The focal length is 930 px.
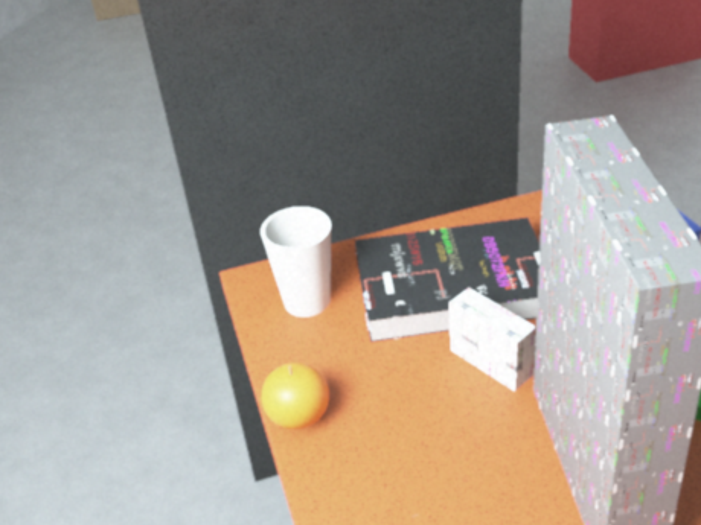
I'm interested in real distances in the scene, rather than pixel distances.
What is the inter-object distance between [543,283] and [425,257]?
24.6 cm

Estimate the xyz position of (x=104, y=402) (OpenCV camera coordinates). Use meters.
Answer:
(-0.536, 0.306, 2.083)

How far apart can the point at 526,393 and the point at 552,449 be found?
71mm

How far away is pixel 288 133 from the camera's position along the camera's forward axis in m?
1.417

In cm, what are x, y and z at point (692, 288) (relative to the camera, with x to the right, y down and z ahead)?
(21.0, 1.6, 55.9)

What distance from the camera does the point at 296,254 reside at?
945 millimetres

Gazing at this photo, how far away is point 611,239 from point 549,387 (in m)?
0.269

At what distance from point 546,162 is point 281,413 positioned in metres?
0.336

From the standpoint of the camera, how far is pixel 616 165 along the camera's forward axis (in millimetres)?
657

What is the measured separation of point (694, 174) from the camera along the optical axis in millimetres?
2541

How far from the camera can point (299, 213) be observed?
996mm

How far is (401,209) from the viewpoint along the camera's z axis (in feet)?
5.146

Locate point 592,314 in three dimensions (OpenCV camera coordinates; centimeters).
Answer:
(17.4, 3.7, 66.1)

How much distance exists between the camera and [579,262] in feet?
2.204

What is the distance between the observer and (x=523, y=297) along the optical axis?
3.145ft

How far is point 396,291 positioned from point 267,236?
14.8 centimetres

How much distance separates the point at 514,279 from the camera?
0.982 metres
